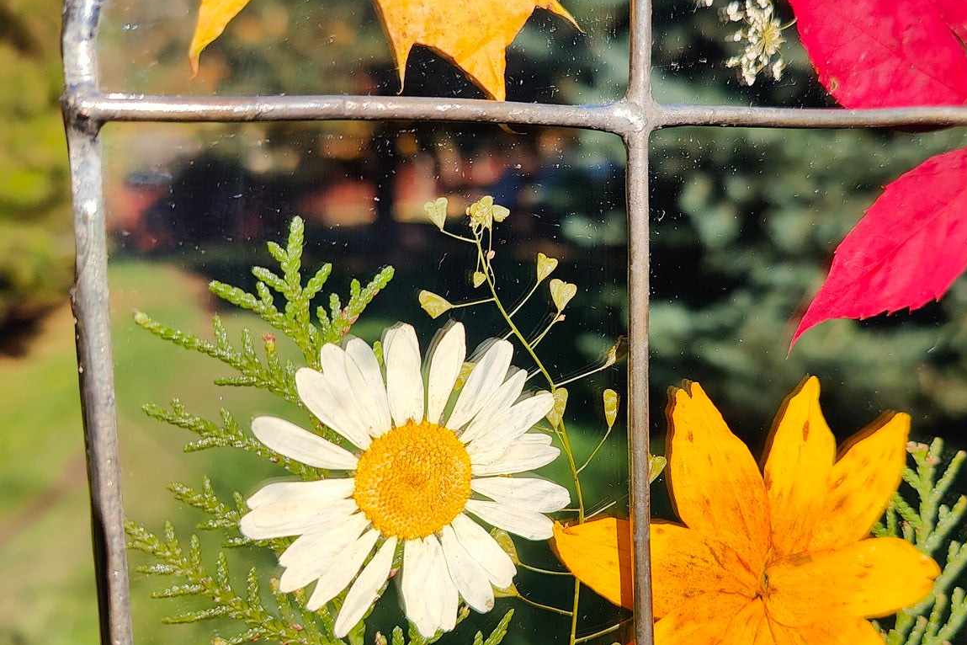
Measured across, the pressed white daisy comes to 2.2 in.
The pressed white daisy seen at (409, 477) and the pressed yellow flower seen at (762, 587) are 2.9 in apart.
